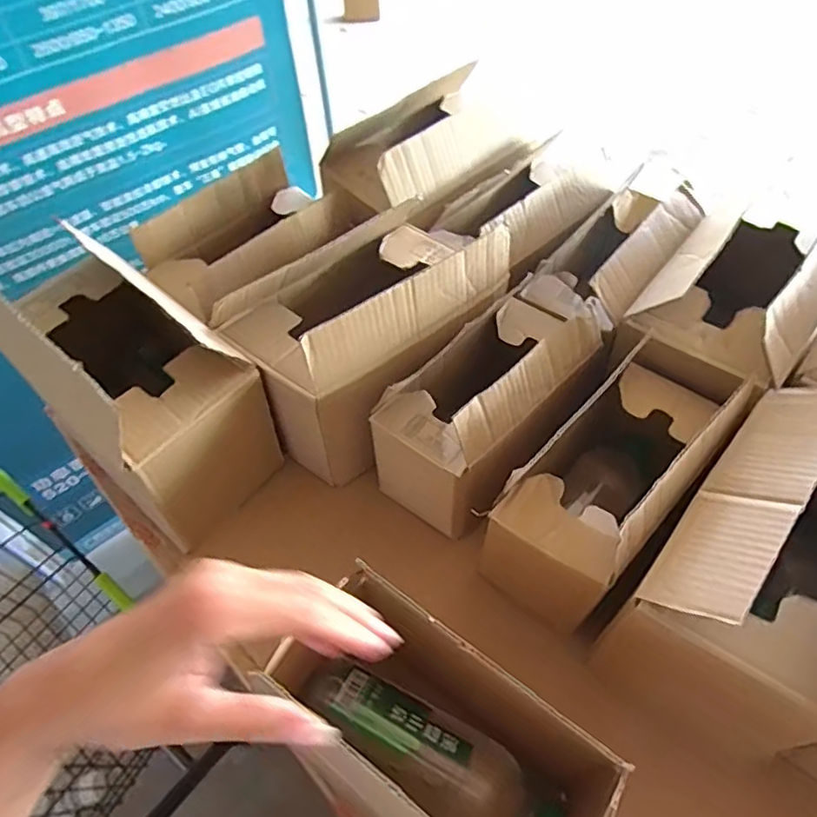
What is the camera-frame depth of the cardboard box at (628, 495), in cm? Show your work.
Edge pixels: (695, 357), (521, 607)
Real span parallel to the image plane ≈ 25.8 cm
Span in pixels = sqrt((695 - 521)^2 + (607 - 357)^2) = 305 px
Focal length ≈ 580 px
Distance from the camera = focal length * real span / span in pixels = 580 * 25.8 / 305 = 49.1 cm
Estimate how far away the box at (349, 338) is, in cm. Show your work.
Edge pixels: (272, 413), (510, 265)
Real span parallel to the image plane ≈ 27.3 cm
Span in pixels = sqrt((510 - 272)^2 + (413 - 265)^2) = 280 px
Distance from the camera = focal length * real span / span in pixels = 580 * 27.3 / 280 = 56.5 cm
